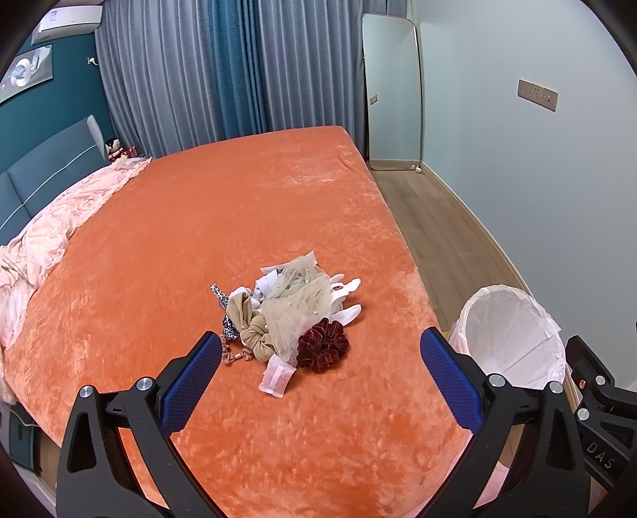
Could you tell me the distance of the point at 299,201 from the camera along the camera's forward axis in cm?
69.6

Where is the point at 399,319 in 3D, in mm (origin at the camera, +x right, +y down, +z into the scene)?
(135, 102, 392)

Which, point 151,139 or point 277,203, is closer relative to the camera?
point 277,203

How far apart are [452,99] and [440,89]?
185 millimetres

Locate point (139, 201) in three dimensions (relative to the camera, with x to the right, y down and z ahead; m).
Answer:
(-0.836, -0.270, 0.895)

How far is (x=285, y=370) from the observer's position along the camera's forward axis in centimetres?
31.4

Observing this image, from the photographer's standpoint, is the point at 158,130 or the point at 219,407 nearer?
the point at 219,407

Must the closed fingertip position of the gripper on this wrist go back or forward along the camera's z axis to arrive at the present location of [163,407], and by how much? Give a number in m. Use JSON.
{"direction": "back", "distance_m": 0.073}

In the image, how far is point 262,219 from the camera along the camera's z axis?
2.122 feet

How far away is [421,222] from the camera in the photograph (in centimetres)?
139.4

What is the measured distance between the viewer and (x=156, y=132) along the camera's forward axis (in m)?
1.623

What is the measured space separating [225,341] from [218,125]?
1917 mm

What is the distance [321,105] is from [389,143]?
0.667m

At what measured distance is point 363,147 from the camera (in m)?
1.919

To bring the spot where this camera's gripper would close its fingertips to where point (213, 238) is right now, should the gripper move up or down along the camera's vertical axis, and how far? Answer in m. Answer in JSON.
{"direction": "up", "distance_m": 0.091}

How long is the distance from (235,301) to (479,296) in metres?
0.414

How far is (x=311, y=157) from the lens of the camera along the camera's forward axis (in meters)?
0.971

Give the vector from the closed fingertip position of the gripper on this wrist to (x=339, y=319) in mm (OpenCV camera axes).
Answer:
(32, 63, 259)

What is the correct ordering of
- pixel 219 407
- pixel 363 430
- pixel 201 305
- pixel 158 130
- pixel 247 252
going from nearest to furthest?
pixel 363 430 < pixel 219 407 < pixel 201 305 < pixel 247 252 < pixel 158 130

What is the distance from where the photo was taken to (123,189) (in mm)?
1104

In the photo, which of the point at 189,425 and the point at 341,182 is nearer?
the point at 189,425

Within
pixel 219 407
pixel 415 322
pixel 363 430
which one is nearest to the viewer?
pixel 363 430

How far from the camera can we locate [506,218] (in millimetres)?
1006

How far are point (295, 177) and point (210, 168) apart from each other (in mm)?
494

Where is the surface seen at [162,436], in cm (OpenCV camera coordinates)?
(-4.3, 4.9, 4.4)

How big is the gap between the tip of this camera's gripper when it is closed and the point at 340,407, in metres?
0.236

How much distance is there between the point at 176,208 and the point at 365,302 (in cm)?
73.8
